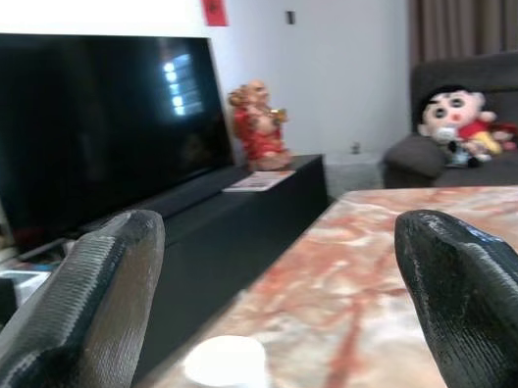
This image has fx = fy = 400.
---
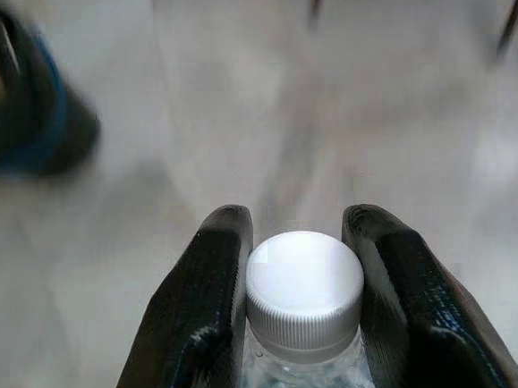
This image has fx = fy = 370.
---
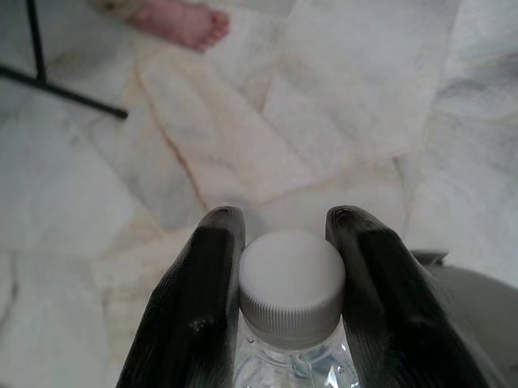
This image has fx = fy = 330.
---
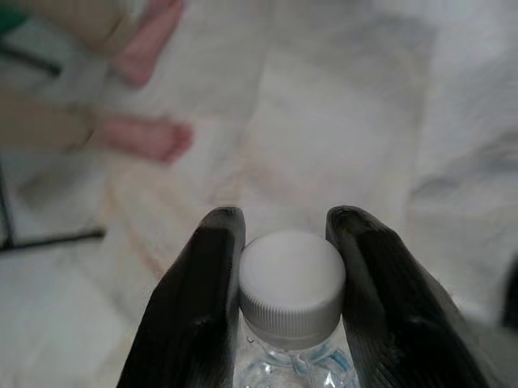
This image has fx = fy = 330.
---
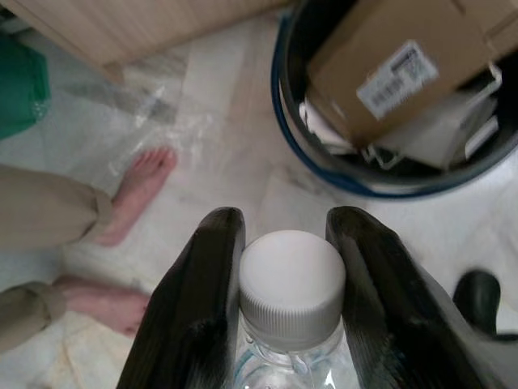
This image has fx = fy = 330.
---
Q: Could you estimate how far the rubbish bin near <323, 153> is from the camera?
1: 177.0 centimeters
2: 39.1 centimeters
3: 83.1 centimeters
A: 2
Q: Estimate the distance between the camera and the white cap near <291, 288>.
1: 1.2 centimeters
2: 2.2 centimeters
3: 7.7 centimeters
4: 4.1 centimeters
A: 3
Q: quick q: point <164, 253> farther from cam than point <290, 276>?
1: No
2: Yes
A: 2
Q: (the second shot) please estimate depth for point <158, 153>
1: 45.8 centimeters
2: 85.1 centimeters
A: 2
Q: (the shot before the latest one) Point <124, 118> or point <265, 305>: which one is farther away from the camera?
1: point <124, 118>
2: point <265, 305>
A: 1
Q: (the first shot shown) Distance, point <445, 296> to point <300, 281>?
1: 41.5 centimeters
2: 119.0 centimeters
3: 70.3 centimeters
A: 1
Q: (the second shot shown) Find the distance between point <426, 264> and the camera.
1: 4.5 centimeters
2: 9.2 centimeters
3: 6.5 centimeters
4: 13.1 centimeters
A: 3
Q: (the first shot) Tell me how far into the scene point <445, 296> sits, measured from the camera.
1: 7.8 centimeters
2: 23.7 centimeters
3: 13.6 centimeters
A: 1
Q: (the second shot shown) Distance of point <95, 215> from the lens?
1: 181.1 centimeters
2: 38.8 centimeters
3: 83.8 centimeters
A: 3
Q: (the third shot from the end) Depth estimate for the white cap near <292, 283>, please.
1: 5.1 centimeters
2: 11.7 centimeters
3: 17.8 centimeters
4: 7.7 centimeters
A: 4
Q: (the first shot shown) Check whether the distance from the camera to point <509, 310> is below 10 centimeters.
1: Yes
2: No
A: 1
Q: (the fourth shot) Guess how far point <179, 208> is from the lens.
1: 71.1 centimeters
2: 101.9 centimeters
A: 1
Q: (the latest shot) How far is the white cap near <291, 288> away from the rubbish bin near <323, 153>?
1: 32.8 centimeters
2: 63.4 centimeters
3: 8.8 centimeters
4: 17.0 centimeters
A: 1
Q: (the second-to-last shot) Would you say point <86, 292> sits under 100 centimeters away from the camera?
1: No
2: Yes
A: 2
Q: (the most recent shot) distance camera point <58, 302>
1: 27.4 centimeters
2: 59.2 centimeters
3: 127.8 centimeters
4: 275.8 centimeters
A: 2
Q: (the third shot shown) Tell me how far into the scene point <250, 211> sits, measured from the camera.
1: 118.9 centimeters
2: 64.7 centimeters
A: 2
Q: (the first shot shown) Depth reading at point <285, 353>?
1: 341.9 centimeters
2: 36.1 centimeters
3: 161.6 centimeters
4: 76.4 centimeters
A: 2
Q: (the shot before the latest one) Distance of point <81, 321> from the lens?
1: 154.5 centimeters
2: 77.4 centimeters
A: 2
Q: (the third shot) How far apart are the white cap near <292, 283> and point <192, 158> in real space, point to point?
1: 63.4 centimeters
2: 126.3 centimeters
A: 1
